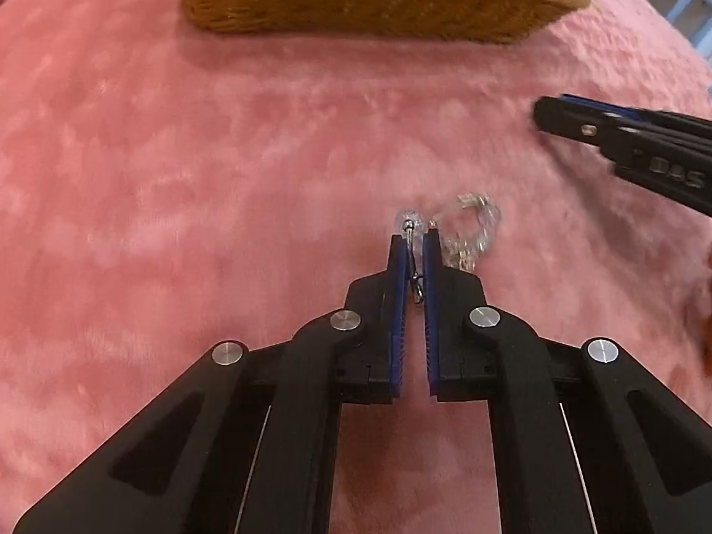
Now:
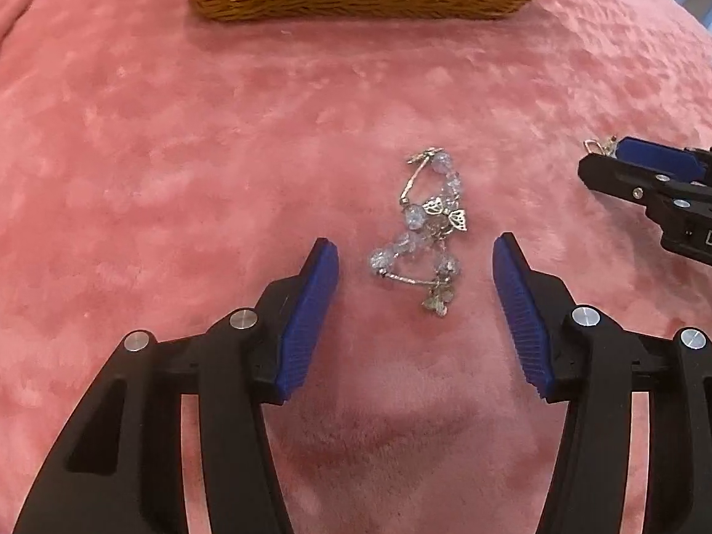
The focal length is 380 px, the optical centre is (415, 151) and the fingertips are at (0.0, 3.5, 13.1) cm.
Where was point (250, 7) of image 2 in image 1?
[250, 18]
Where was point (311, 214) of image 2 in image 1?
[321, 278]
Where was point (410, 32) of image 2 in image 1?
[421, 56]
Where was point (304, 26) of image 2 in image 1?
[307, 43]
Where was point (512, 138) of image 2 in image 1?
[530, 183]
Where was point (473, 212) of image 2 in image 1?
[494, 269]
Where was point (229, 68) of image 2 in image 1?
[225, 91]
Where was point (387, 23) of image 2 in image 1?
[396, 43]
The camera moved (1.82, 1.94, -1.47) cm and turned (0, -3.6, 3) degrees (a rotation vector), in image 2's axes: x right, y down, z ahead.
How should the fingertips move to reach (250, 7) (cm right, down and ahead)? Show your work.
In image 1: (250, 18)
Lens distortion: too large to triangulate
Depth by eye: about 19.7 cm
Right of the camera: about -9.7 cm
Down from the camera: about -8.4 cm
From the fingertips = (right, down, depth) - fingertips = (-9.7, -8.4, 19.7) - (0.0, 3.5, 13.1) = (-9.7, -11.9, 6.6) cm
Between the fingers? no
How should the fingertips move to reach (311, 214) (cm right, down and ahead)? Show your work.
In image 1: (321, 278)
Lens distortion: too large to triangulate
Depth by eye: about 13.7 cm
Right of the camera: about -3.9 cm
Down from the camera: about 2.4 cm
From the fingertips = (right, down, depth) - fingertips = (-3.9, 2.4, 13.7) - (0.0, 3.5, 13.1) = (-3.9, -1.1, 0.6) cm
Between the fingers? maybe
